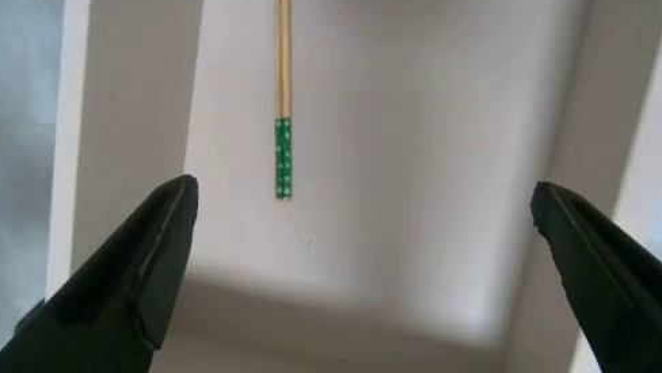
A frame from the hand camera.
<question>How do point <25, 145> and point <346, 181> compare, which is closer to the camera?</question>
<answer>point <346, 181></answer>
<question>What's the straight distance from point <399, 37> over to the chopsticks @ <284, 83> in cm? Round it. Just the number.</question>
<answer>11</answer>
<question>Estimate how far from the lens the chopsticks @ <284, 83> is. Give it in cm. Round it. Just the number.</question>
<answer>41</answer>
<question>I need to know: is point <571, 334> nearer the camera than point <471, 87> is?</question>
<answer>yes</answer>
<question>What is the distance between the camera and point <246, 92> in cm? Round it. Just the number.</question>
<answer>42</answer>
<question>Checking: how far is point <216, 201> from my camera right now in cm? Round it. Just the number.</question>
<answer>43</answer>
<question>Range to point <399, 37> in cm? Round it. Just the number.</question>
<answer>38</answer>
